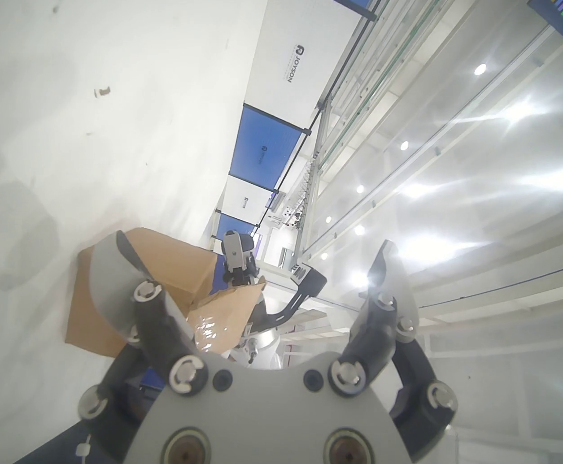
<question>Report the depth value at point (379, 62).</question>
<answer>Approx. 14.9ft.</answer>
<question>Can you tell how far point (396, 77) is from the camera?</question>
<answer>Approx. 14.6ft.</answer>
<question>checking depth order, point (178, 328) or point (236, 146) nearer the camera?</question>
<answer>Point (178, 328).</answer>
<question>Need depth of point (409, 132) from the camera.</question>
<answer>Approx. 15.7ft.</answer>
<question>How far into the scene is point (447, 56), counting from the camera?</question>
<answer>Approx. 13.0ft.</answer>
